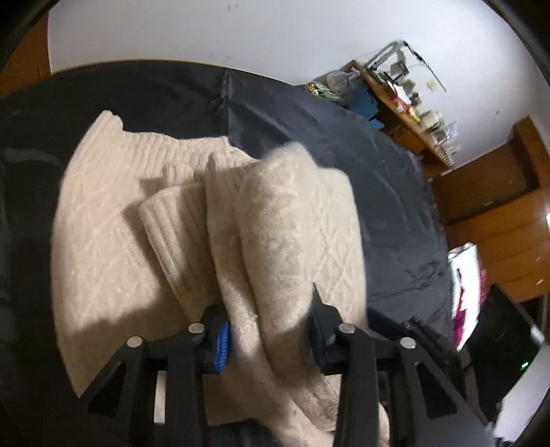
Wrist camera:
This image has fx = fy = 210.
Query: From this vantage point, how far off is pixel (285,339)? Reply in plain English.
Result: Pixel (285,339) sits 87 millimetres from the camera.
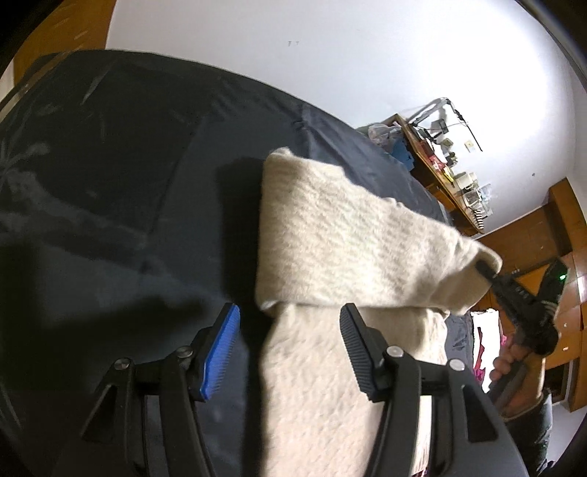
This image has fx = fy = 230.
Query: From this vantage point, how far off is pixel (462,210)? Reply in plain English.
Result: Pixel (462,210) sits 1634 millimetres from the camera.
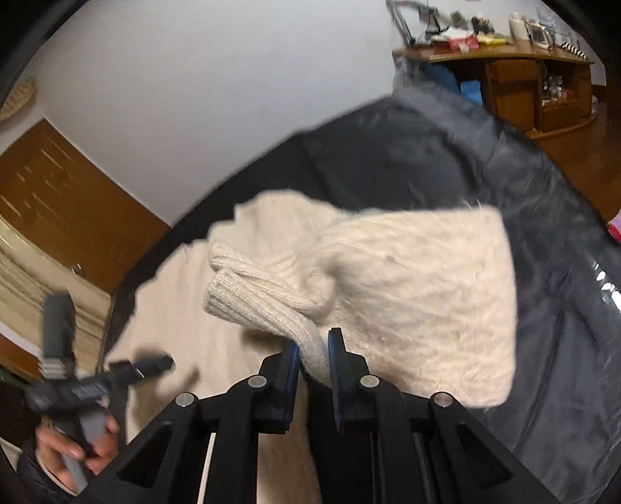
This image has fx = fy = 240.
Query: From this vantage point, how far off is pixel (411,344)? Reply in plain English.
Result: Pixel (411,344) sits 161 millimetres from the camera.
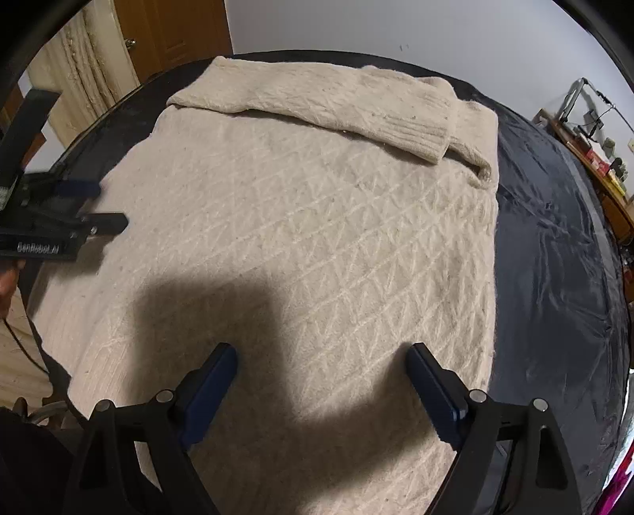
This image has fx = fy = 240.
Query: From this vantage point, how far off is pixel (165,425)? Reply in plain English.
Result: Pixel (165,425) sits 53 millimetres from the camera.
